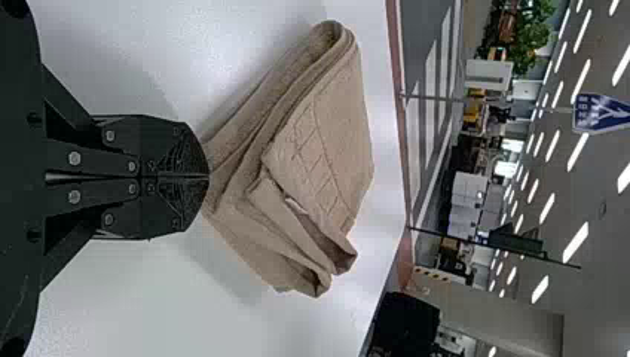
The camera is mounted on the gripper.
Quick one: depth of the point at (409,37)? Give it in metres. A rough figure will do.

Its depth is about 3.4 m.

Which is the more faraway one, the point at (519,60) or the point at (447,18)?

The farther one is the point at (519,60).

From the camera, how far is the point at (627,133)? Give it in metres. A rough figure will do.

Maybe 4.8 m.

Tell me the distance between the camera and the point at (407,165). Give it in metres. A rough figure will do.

Roughly 4.6 m from the viewpoint.

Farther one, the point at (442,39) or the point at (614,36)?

the point at (614,36)

